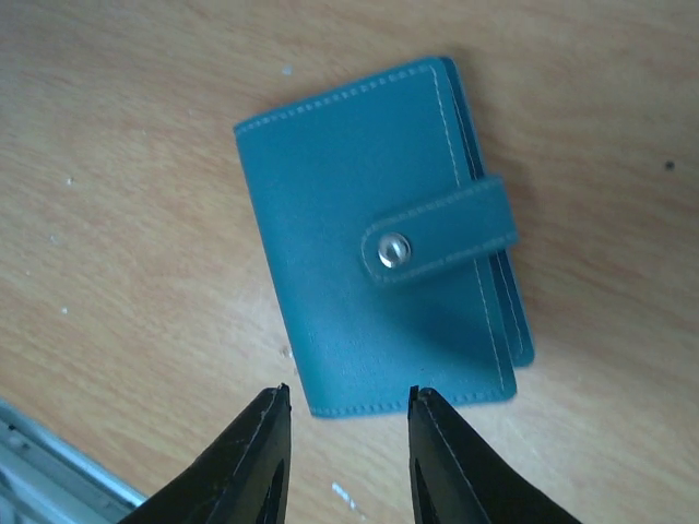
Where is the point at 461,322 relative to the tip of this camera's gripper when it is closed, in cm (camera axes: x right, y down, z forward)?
(3.3, -1.5, 3.0)

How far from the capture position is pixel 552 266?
137mm

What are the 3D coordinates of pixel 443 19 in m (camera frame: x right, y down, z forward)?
(0.031, -0.077, 0.137)

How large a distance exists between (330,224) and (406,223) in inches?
0.98

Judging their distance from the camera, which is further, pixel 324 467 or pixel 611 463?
pixel 324 467

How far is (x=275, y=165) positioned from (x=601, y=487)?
150 millimetres

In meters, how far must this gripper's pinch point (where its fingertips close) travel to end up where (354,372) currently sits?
0.043

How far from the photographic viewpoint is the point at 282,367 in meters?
0.171

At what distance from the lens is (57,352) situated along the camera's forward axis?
207 millimetres

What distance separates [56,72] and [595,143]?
0.709 ft

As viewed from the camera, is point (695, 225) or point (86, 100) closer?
point (695, 225)

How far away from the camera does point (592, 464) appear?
140mm

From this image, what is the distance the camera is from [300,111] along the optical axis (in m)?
0.134

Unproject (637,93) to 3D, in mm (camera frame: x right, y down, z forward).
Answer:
(85, -48, 124)

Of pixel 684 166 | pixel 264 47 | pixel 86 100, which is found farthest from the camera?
pixel 86 100

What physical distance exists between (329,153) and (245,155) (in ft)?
0.097

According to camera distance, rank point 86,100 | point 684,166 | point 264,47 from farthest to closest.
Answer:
point 86,100 → point 264,47 → point 684,166

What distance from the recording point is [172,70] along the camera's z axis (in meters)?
0.169

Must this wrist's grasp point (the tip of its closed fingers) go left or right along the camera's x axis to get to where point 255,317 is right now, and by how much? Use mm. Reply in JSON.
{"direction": "left", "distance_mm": 37}

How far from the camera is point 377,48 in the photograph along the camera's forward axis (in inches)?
5.70

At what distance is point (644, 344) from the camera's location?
0.131 m

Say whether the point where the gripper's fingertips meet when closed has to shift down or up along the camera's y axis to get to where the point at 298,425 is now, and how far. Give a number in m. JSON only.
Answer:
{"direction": "down", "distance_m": 0.033}

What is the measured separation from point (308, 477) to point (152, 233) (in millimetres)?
120

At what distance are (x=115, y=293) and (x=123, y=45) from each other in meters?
0.105

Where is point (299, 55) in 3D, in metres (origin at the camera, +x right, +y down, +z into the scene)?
(-0.017, -0.073, 0.153)

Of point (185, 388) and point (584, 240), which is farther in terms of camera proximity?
point (185, 388)

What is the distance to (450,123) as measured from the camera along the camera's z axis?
122mm
